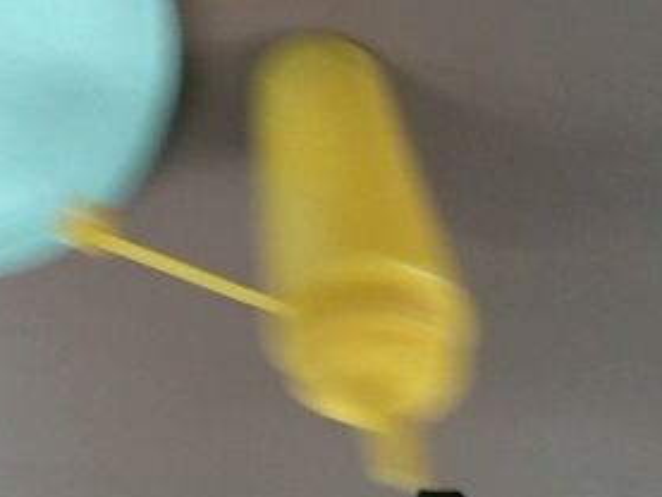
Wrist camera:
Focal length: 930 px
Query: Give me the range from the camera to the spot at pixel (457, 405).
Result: About 45.2 cm
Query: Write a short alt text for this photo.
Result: A blurry view of a yellow bottle lying on a grayish-brown surface beside a rounded light teal object.
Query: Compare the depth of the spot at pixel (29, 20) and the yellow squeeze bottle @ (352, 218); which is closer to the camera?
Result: The yellow squeeze bottle @ (352, 218)
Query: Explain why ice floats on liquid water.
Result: Ice floats because it is less dense than liquid water.
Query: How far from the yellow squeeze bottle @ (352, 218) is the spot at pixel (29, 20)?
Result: About 15.0 cm
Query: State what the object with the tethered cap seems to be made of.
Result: It seems to be made of plastic.
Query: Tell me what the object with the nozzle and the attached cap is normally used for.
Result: Dispensing sauces or condiments
